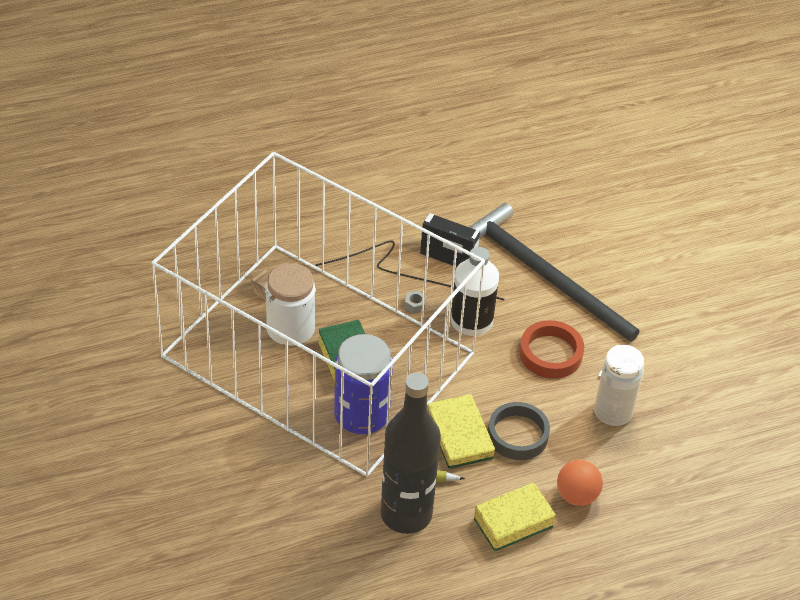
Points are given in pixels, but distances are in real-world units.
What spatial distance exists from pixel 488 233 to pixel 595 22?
63.4 centimetres

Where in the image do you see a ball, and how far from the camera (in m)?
(579, 482), 2.344 m

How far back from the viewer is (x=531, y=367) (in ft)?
8.37

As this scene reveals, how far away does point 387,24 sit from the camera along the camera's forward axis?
311.4cm

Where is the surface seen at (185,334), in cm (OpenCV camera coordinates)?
(-33.8, 5.4, 257.1)

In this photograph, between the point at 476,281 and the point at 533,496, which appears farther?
the point at 476,281

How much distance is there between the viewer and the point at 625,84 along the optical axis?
9.930 feet

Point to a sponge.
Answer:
(514,516)

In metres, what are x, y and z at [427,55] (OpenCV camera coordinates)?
(0.051, -0.458, 3.058)

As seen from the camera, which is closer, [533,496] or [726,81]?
[533,496]

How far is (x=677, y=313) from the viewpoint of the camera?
265.2 cm

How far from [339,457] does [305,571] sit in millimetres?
197

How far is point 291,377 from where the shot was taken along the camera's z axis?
252.8 centimetres

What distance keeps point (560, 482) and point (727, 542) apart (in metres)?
0.26

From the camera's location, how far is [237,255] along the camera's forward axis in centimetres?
260.5

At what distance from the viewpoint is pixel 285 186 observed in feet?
9.21

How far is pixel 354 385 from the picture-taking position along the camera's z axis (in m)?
2.37

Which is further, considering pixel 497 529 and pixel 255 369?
pixel 255 369

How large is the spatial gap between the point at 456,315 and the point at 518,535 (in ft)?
1.35
